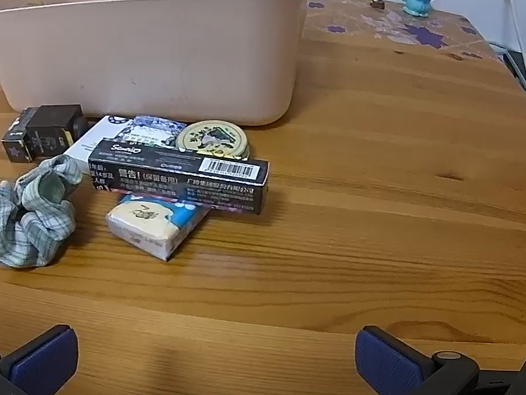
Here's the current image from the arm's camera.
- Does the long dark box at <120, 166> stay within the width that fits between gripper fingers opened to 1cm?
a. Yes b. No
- b. No
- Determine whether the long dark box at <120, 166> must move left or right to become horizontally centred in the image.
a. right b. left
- a. right
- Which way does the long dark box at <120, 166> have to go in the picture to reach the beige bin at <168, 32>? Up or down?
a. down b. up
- b. up
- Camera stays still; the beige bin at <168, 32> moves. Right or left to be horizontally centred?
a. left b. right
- b. right
